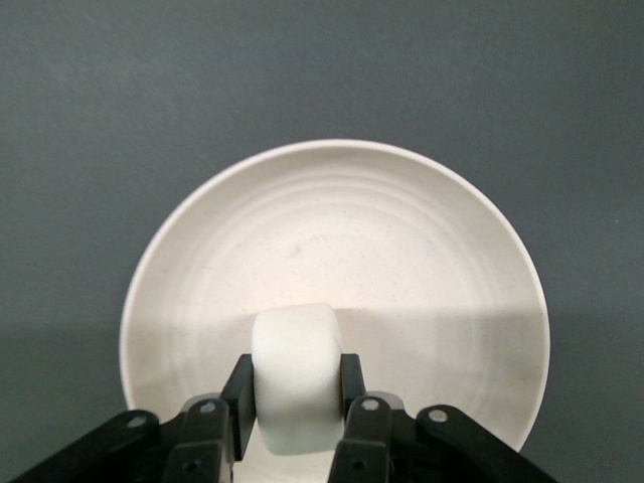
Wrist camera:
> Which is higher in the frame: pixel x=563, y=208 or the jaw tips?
pixel x=563, y=208
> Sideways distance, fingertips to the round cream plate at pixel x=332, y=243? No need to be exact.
right: 14 millimeters
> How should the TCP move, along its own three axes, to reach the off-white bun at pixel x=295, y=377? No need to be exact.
left: 0 millimeters, up: 16 millimeters, back: 21 millimeters
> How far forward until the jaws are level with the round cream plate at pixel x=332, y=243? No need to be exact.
37 millimeters
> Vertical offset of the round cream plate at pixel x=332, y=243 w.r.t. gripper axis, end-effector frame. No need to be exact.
up: 61 millimeters
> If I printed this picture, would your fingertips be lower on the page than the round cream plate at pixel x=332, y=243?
yes
